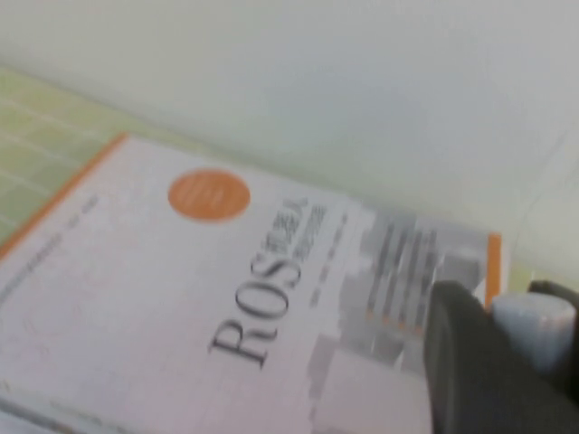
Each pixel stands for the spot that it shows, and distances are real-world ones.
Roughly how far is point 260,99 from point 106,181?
151mm

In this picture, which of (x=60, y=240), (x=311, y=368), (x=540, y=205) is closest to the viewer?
(x=311, y=368)

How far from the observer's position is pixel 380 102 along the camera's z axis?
1.286 ft

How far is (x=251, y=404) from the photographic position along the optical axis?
0.24 m

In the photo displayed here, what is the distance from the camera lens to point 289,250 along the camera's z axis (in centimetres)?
31.1

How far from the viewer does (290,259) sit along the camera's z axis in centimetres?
30.6

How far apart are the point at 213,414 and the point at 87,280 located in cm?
9.8

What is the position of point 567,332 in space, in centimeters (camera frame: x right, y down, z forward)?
(4.9, 1.9, 9.4)

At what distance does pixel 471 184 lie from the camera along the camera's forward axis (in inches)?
15.80

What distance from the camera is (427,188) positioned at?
418mm

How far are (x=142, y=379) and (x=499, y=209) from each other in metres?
0.28

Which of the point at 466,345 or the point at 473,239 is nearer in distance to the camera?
the point at 466,345

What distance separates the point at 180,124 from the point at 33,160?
0.12 m

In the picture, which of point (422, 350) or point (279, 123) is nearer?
point (422, 350)

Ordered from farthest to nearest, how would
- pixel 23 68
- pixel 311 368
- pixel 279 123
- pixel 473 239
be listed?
pixel 23 68 → pixel 279 123 → pixel 473 239 → pixel 311 368

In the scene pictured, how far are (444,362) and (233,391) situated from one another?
0.561 feet

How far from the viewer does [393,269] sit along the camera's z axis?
12.20 inches

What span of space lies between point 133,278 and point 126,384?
0.200 ft

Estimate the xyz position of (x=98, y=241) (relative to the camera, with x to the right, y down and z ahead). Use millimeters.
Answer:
(-100, 10, 300)

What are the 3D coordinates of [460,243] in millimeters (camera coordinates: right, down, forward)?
(108, 13, 333)

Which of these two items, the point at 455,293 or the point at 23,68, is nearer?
the point at 455,293

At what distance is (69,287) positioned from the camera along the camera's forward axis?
0.27 m

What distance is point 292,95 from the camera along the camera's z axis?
0.42 meters
